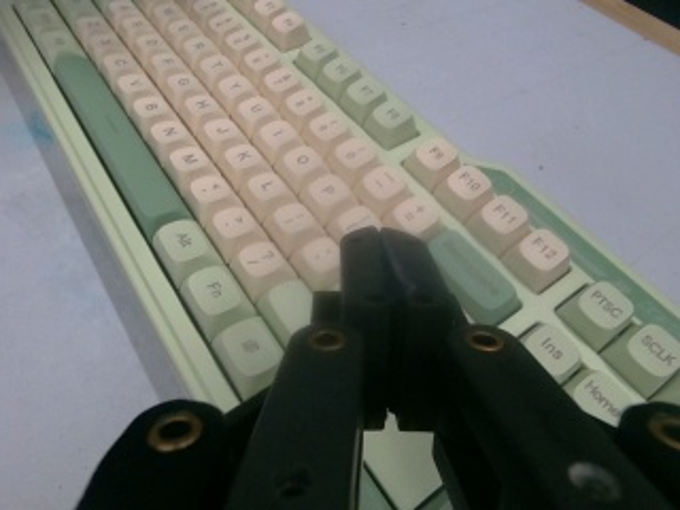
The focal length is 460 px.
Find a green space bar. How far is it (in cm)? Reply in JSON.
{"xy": [151, 200], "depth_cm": 16.9}
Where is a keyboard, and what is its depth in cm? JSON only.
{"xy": [247, 151], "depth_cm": 18.6}
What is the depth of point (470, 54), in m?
0.31
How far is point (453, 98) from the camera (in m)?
0.28
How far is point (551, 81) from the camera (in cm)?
30.4
